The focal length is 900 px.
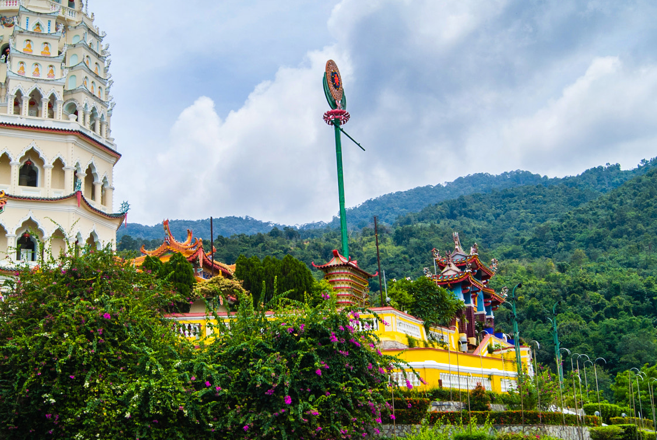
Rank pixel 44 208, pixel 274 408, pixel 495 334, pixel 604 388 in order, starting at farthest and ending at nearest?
pixel 604 388 > pixel 495 334 > pixel 44 208 > pixel 274 408

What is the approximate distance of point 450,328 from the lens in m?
37.7

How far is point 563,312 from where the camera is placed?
80.0 m

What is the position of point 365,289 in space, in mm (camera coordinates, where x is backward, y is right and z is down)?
(-31193, 1264, 2374)

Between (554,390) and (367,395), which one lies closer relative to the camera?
(367,395)

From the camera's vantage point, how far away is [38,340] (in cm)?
2156

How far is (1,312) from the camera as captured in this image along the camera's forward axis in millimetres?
23240

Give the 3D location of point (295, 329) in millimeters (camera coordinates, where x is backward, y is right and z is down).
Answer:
(-21851, -813, 2637)

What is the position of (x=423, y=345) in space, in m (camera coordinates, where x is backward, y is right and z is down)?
(-32.19, 3.33, 4.43)

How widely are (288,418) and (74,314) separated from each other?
5864 millimetres

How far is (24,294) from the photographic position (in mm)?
23280

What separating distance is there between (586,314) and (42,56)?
179 feet

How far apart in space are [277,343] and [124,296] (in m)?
4.30

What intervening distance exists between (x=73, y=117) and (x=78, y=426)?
25.1 meters

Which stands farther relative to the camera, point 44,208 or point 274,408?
point 44,208

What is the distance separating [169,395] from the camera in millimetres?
20896

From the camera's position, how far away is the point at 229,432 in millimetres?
21219

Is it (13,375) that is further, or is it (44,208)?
(44,208)

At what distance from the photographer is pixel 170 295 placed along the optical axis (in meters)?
25.1

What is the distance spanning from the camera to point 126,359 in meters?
22.2

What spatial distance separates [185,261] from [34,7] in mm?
18413

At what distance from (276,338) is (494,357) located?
42.6ft

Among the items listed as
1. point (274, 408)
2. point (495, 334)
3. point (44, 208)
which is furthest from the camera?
point (495, 334)
